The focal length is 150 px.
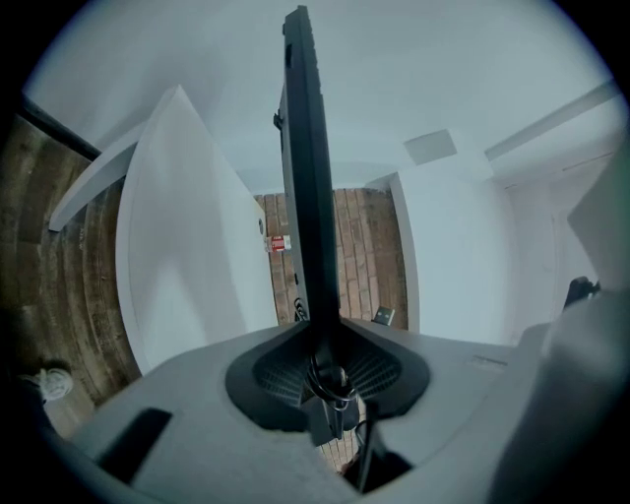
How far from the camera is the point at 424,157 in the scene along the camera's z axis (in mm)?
573

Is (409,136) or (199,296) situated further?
(409,136)

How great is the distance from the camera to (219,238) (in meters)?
0.244

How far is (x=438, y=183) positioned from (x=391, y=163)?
0.358 metres

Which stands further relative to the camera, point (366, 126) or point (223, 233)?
point (366, 126)

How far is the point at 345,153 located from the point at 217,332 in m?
0.702

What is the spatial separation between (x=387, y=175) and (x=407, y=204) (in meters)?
0.187

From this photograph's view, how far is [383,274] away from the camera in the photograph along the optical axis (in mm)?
761

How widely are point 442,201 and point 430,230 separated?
0.219 m

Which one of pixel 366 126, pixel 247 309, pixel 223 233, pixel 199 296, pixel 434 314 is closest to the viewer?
pixel 199 296

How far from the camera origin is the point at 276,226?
68.7 cm

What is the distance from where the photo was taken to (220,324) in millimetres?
203

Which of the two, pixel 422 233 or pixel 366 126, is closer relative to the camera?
pixel 366 126

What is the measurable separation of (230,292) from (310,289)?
0.847 feet

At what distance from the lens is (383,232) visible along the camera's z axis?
0.777m

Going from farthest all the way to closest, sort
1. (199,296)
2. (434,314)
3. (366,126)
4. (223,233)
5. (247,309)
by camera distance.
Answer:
(434,314)
(366,126)
(247,309)
(223,233)
(199,296)

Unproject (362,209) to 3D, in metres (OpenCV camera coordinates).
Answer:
(0.244, -0.225, 0.768)

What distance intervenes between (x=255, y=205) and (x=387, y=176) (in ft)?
2.179

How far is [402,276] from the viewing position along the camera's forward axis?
0.777 metres

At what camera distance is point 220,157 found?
24.0cm

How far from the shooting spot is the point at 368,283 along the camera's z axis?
2.443 ft

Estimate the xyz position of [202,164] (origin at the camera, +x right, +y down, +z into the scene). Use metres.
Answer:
(-0.181, -0.135, 0.180)

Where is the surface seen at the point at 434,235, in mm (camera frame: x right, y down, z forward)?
(607, -78, 653)
